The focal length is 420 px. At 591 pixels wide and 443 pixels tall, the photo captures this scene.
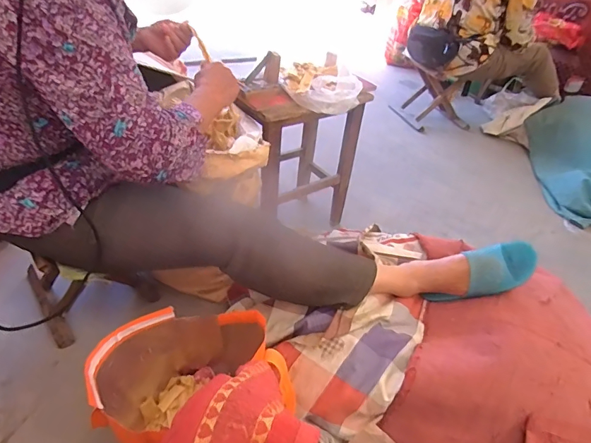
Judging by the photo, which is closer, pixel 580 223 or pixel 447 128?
pixel 580 223

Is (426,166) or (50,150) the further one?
(426,166)

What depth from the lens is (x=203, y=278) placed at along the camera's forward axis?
1.022 m

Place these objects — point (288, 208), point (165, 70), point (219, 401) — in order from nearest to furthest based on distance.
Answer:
point (219, 401), point (165, 70), point (288, 208)

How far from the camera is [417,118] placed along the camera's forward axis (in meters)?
2.052

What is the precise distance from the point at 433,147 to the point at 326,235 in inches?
39.65

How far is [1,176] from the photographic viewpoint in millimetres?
685

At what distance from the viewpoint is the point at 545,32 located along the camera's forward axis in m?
2.205

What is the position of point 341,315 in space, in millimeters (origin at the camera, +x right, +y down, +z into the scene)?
(89, 182, 808)

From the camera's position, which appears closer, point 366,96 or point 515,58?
point 366,96

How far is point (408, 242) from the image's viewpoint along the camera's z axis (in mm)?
1010

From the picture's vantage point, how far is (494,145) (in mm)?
1951

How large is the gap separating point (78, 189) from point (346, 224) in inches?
33.62

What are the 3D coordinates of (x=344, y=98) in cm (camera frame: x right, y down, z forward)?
(11.8, -29.7, 100.9)

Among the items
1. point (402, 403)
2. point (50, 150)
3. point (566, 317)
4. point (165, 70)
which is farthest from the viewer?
point (165, 70)

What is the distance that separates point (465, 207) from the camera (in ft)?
4.950

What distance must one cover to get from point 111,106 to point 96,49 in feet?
0.234

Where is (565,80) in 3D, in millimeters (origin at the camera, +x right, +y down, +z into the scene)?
(1456, -760, 2265)

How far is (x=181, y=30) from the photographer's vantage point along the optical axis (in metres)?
0.858

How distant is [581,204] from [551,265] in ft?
1.122

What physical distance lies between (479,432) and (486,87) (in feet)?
6.810

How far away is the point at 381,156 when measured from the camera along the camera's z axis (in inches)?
65.16

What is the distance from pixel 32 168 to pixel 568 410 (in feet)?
3.238
